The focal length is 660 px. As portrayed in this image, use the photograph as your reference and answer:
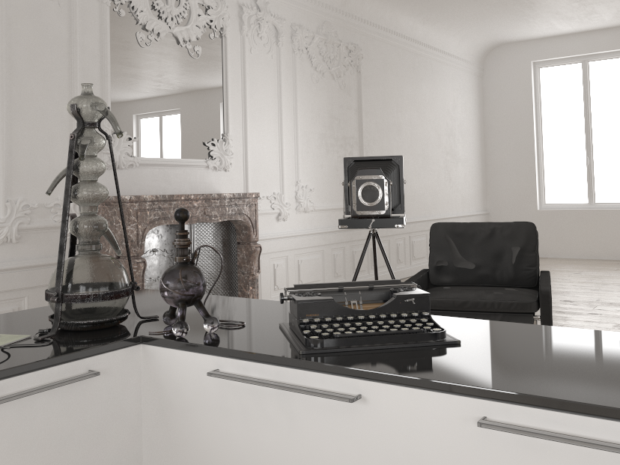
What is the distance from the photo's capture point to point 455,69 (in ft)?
36.1

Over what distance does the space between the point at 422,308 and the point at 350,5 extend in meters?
7.11

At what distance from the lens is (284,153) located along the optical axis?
6987 mm

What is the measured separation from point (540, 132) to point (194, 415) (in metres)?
11.2

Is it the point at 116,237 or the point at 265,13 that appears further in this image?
the point at 265,13

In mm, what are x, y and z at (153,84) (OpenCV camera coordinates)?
(-1326, -1248, 5499)

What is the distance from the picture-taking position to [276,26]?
269 inches

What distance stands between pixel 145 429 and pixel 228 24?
17.0 ft

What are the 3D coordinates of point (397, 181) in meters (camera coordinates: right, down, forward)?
(0.75, -0.43, 5.61)

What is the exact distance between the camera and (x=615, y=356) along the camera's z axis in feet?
4.46

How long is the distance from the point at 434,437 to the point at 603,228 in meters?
10.9

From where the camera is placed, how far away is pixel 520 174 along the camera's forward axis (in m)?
11.8

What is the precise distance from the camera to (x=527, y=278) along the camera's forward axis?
196 inches

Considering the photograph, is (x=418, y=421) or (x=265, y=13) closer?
(x=418, y=421)

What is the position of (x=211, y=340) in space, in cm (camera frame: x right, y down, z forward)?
(-23, 25, 159)

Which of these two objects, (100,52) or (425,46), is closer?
(100,52)

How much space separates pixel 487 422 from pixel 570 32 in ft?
37.0

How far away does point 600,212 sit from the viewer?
1112 cm

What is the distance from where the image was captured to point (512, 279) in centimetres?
501

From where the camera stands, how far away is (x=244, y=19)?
639cm

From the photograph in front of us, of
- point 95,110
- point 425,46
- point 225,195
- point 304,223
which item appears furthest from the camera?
point 425,46

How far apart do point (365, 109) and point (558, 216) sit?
15.9ft

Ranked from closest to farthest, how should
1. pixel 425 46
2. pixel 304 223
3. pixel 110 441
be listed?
pixel 110 441
pixel 304 223
pixel 425 46
